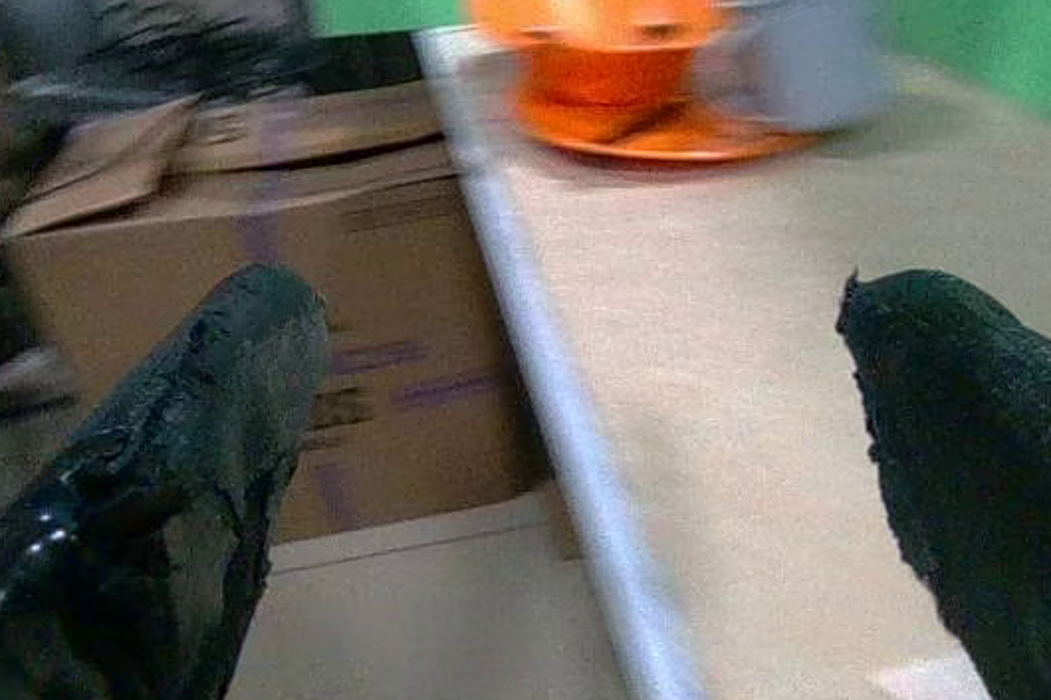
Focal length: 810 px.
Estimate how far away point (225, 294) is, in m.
0.09
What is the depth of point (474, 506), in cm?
99.2
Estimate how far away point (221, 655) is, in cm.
7.2
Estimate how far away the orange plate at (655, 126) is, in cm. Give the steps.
Actual size ≈ 16.5 cm
Edges: (516, 113), (814, 142)
Size in pixels = √((814 − 516)² + (142 − 113)²) = 299 px
Depth = focal length × actual size ÷ size in pixels = 810 × 16.5 ÷ 299 = 44.7 cm
